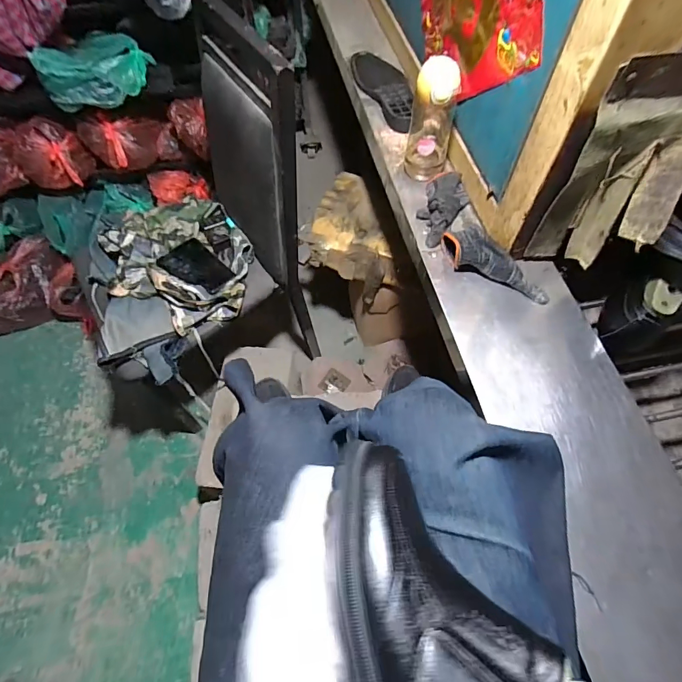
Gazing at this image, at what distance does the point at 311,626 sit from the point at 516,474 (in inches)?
10.83

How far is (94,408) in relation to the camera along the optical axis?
4.274 ft

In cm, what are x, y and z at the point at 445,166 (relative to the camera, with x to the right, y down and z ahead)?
(20.1, -33.7, 79.7)

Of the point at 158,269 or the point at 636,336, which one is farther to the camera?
the point at 158,269

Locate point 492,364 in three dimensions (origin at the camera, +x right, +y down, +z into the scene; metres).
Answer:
(0.219, 0.034, 0.599)

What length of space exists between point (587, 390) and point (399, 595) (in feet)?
1.44

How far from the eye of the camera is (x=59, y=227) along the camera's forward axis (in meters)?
1.40

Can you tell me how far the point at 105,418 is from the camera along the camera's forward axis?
1.29 metres

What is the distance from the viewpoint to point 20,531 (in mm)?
1147

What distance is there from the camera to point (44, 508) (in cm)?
117.2

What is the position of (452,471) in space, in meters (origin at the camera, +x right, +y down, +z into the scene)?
(0.108, 0.127, 0.402)

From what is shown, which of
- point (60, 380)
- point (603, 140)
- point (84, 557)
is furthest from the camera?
point (60, 380)

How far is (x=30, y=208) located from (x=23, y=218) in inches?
1.65

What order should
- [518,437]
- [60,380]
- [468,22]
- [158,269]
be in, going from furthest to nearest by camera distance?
[60,380] > [158,269] > [468,22] > [518,437]

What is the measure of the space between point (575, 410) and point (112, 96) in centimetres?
129.4

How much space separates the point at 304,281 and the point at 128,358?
82.1cm

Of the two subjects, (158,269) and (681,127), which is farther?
(158,269)

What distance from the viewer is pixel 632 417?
552mm

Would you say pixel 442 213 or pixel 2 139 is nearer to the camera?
pixel 442 213

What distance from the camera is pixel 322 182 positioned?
198.2 cm

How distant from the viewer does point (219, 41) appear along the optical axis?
757 mm

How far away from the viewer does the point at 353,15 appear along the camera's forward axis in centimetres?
109.5

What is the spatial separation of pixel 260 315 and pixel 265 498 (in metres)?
1.11
